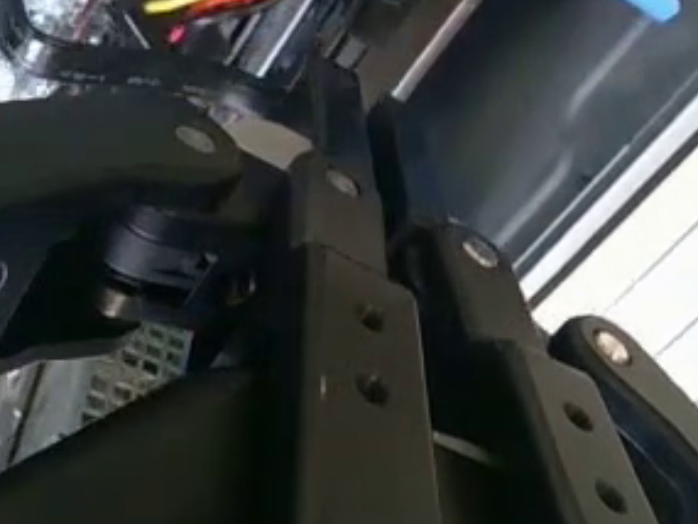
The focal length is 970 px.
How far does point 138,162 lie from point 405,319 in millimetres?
32

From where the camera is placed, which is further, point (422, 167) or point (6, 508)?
point (422, 167)

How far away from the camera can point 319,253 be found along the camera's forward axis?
98mm

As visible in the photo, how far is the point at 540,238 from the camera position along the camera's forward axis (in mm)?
211

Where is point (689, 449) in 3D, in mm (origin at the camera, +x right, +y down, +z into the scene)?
(36, 20, 107)

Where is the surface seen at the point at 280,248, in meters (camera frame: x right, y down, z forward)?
(-0.007, -0.002, 0.104)

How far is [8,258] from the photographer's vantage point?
9.1 centimetres

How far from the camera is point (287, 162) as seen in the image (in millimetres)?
122

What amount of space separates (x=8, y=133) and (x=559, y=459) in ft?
0.194

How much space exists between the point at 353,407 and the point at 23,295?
0.041m

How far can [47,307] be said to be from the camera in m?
0.104

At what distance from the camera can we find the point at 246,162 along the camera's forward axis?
118mm

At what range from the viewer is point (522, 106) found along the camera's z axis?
0.803ft

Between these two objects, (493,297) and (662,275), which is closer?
(493,297)

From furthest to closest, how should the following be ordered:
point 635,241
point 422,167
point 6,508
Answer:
1. point 635,241
2. point 422,167
3. point 6,508

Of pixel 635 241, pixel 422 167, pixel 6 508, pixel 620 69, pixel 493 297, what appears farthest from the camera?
pixel 635 241

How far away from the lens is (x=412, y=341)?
94mm

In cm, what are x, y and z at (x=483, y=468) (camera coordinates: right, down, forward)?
(1.3, 1.9, 9.3)

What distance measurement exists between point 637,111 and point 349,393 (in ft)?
0.451

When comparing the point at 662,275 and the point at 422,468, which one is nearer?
the point at 422,468

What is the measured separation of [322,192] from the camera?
113 millimetres

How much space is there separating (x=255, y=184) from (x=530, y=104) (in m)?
0.142
